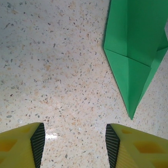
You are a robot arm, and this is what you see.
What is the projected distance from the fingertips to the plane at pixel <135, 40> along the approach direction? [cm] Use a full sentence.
The forward distance from the fingertips along the gripper's axis to the plane at pixel <135, 40> is 15 cm.
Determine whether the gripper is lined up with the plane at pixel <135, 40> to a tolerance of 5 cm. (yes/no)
No.
